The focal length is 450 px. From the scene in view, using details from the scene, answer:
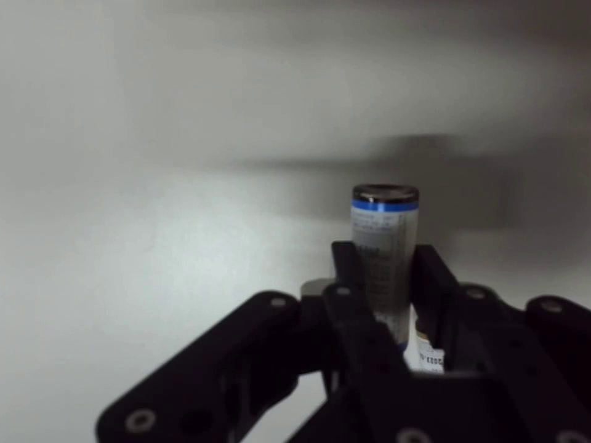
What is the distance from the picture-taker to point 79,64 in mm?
236

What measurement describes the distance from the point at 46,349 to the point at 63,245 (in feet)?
0.213

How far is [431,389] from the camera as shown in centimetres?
8.8

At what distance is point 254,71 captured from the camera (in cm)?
22.8

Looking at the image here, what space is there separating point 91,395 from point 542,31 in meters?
0.312

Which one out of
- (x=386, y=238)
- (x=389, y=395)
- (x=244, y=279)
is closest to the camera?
(x=389, y=395)

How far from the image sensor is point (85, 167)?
0.245 m

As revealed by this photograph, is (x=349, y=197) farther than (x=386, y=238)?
Yes

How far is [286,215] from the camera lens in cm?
24.0

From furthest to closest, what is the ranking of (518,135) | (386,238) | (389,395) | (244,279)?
(244,279), (518,135), (386,238), (389,395)

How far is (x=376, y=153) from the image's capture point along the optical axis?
0.230m

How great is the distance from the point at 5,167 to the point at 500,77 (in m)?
0.262

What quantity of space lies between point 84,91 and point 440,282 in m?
0.203

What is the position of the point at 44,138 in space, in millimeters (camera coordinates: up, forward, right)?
(45, 244, -134)

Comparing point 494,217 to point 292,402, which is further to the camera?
point 292,402

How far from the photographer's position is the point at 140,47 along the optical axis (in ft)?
0.758

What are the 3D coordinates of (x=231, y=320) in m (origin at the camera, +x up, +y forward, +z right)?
(-0.024, 0.112, -0.016)

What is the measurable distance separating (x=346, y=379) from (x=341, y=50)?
17.5cm

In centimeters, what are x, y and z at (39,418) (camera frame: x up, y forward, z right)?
(-11.9, 27.6, -15.5)

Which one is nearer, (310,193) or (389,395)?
(389,395)

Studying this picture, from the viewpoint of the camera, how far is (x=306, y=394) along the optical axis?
25.8 cm

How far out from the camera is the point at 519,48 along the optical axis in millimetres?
215

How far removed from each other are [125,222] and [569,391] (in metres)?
0.222
